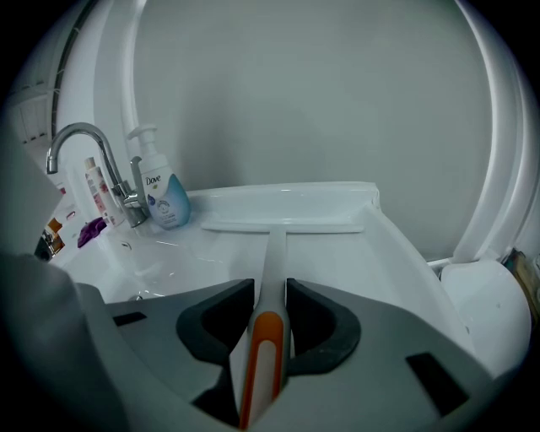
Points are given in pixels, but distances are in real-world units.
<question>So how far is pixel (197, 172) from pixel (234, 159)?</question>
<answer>approx. 14.8 centimetres</answer>
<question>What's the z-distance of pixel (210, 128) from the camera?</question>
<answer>approx. 29.6 centimetres</answer>
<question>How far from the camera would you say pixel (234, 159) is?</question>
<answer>approx. 34.1 centimetres</answer>
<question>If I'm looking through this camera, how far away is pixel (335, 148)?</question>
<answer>approx. 28.5 centimetres</answer>
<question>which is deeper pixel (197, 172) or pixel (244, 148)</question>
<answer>pixel (197, 172)</answer>
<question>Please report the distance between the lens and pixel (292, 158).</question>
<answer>approx. 31.7 centimetres</answer>
